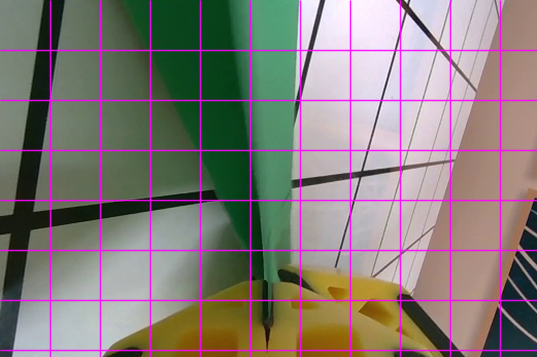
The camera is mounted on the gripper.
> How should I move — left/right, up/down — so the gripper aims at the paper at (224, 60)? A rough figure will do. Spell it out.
left: one centimetre; up: five centimetres
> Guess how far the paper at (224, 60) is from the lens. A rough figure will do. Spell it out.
ten centimetres
